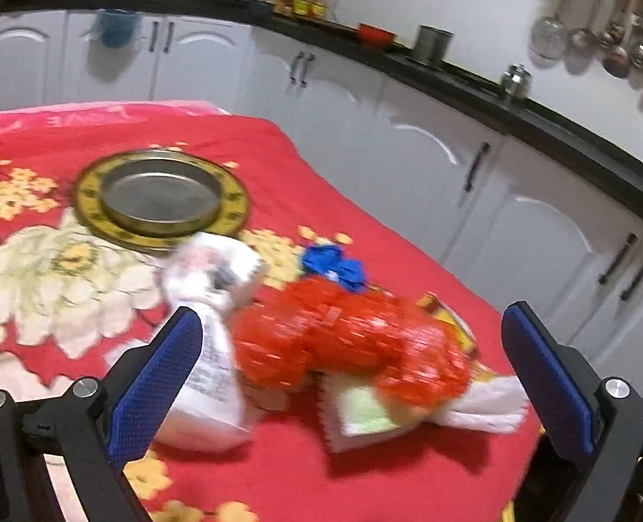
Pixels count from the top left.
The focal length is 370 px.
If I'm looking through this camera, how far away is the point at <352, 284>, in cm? I'd estimate 32.0 centimeters.
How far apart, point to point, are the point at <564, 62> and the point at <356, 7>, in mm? approx 1101 millimeters
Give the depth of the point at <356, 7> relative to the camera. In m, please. Roughly 1.540 meters from the viewpoint.
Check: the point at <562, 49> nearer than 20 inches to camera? no
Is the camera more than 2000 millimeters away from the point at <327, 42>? no
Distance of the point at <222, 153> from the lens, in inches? The point at <222, 153> sits about 18.6 inches away.
